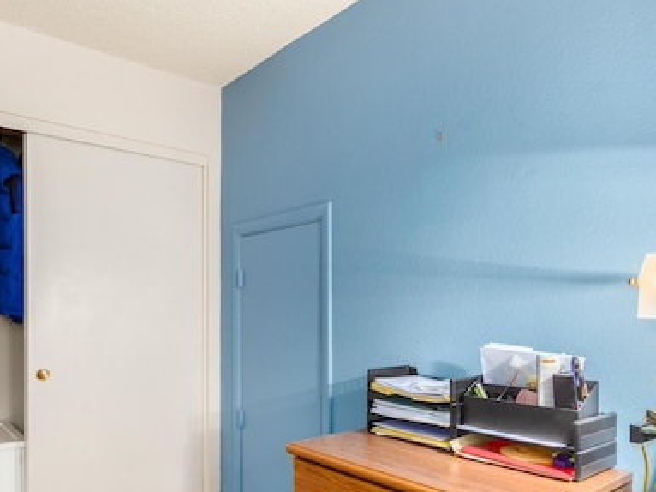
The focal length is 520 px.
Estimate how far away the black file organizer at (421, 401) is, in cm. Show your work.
Endpoints: (366, 374), (476, 380)
True span: about 32.5 cm
Span in pixels = sqrt((476 - 366)^2 + (380 - 374)^2) = 110 px
Distance from the camera = focal length * true span / span in pixels = 520 * 32.5 / 110 = 153.6 cm
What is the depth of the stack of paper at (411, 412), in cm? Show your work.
Endpoints: (368, 413), (452, 413)
True span: about 25.8 cm
Span in pixels = 452 - 368 = 84 px
Distance from the camera = focal length * true span / span in pixels = 520 * 25.8 / 84 = 159.7 cm
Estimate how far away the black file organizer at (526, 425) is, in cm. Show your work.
Endpoints: (455, 429), (617, 429)
True span: about 40.4 cm
Span in pixels = 617 - 455 = 162 px
Distance from the camera = focal length * true span / span in pixels = 520 * 40.4 / 162 = 129.7 cm
